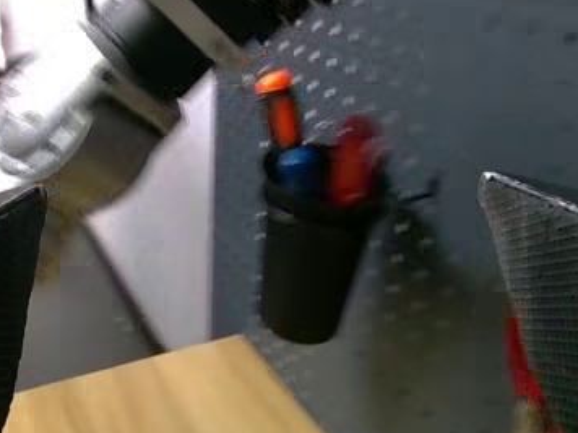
the spot at pixel (419, 297) depth estimate = 45.8 centimeters
distance from the spot at pixel (348, 237) to the spot at pixel (508, 62) = 12.9 centimeters
additional distance the spot at pixel (348, 237) beyond the spot at pixel (500, 234) = 27.8 centimeters
camera depth of the spot at pixel (508, 62) = 34.5 centimeters
the spot at pixel (309, 42) vs the spot at pixel (388, 36) nearer = the spot at pixel (388, 36)
the spot at pixel (510, 96) depth value = 35.0 centimeters
